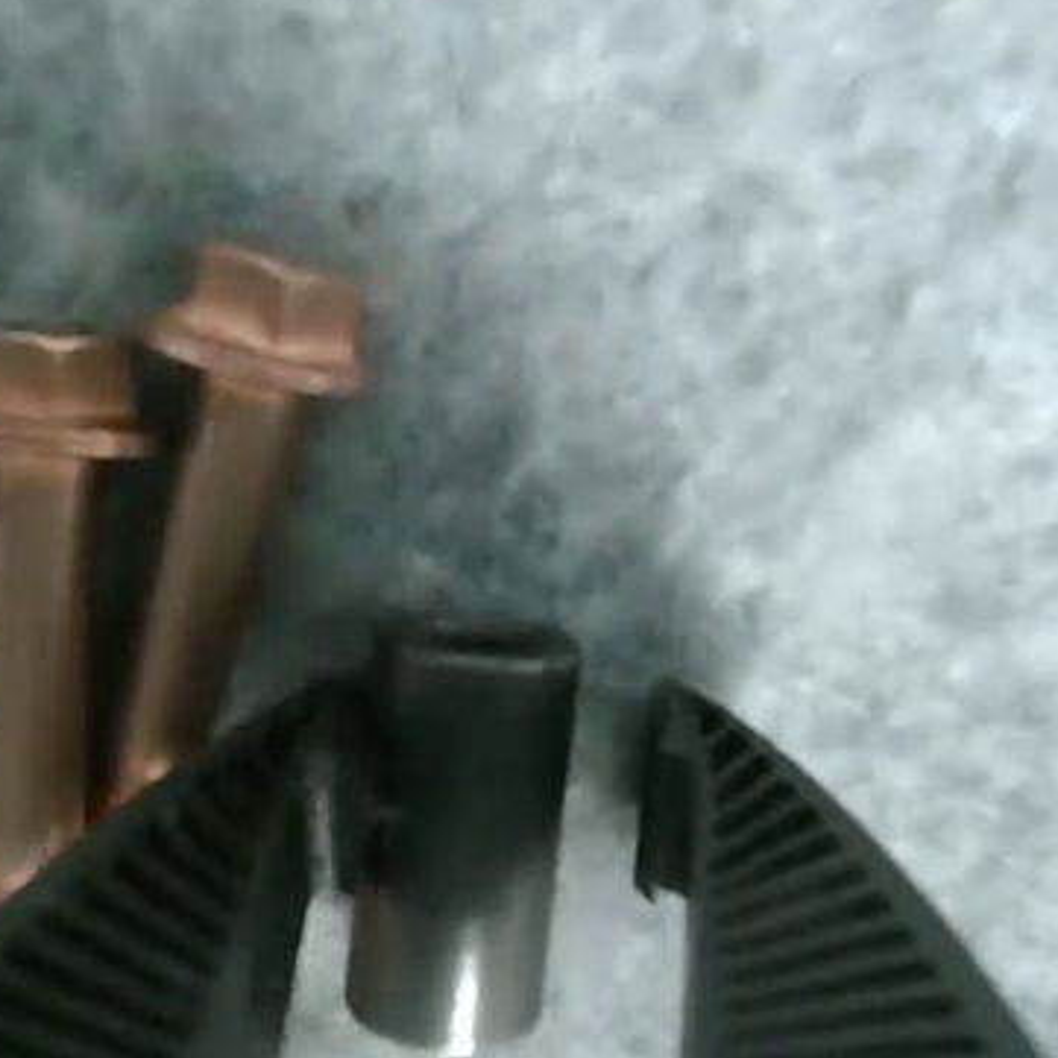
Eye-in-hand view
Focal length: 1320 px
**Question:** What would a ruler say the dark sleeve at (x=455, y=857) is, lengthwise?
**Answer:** 3.5 centimeters

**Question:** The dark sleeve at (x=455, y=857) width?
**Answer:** 1.5 centimeters

